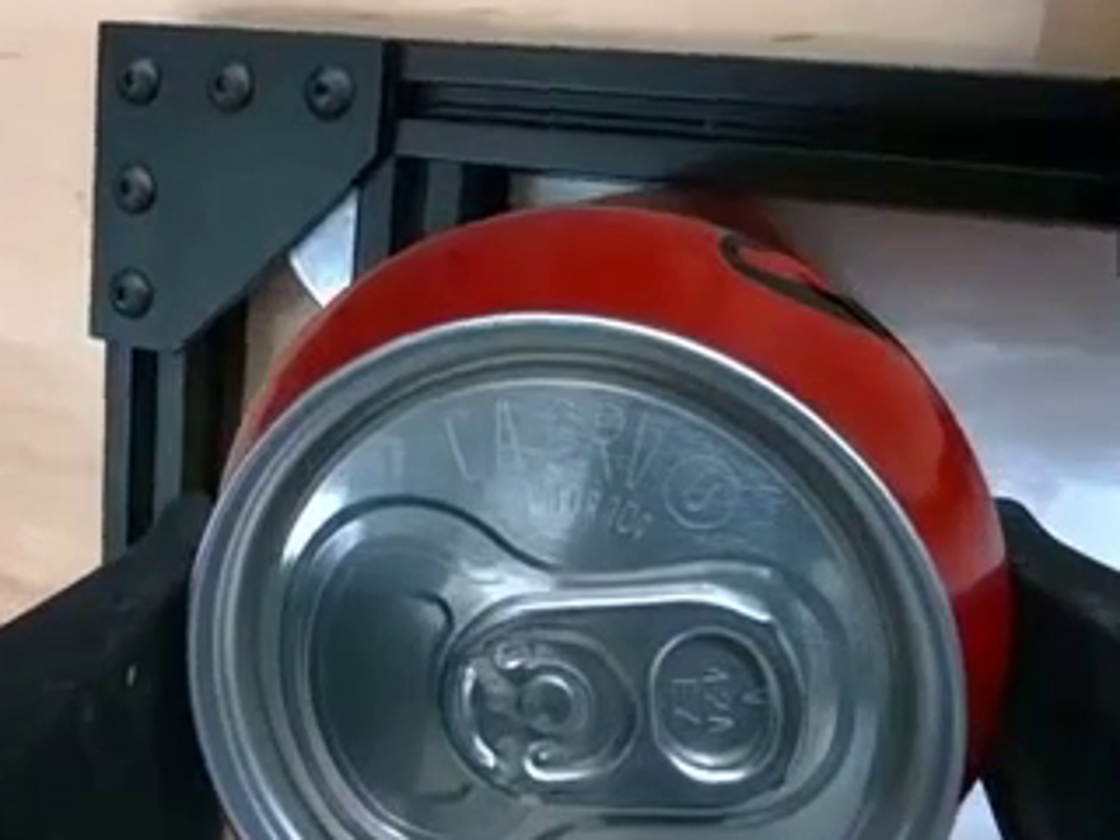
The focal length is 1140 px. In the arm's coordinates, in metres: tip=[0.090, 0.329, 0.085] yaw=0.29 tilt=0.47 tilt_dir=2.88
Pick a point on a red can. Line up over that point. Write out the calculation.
Red can: pixel (600, 642)
Where the gripper would land: (606, 564)
Gap right in the image ≈ 0.009 m
Gap up in the image ≈ 0.002 m
Image right, in the arm's axes = (cos(yaw), sin(yaw)) = (cos(0.29), sin(0.29)) = (0.958, 0.286)
Image up, in the arm's axes = (-sin(yaw), cos(yaw)) = (-0.286, 0.958)
Move = gap right × image right + gap up × image up = 0.009 × (0.958, 0.286) + 0.002 × (-0.286, 0.958) = (0.008, 0.004) m
Target = tip + move = (0.090, 0.329) + (0.008, 0.004) = (0.098, 0.333) m
Length of the move = √(0.008² + 0.004²) = 0.009 m
Lined up before moving (within 0.02 m)? 0.009 < 0.02, so yes
